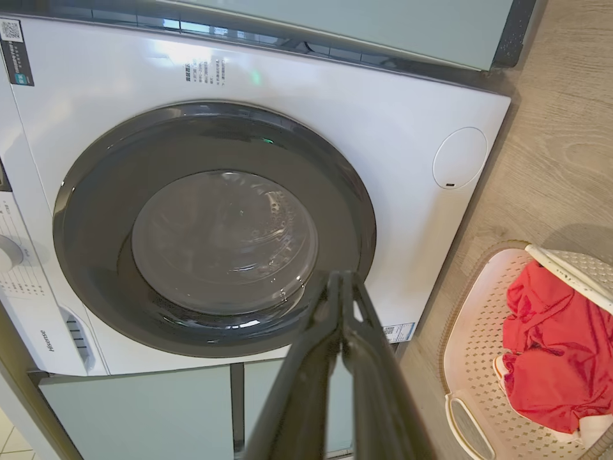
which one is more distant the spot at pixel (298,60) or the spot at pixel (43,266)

the spot at pixel (43,266)

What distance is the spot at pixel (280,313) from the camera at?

64.2 cm

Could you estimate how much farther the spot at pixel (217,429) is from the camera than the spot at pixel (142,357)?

20.0 cm

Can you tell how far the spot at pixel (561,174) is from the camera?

44.7 cm

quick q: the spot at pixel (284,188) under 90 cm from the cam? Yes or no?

yes

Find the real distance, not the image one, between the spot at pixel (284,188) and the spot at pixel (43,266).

38.9 cm

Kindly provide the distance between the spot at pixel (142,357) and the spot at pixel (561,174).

81.7 cm

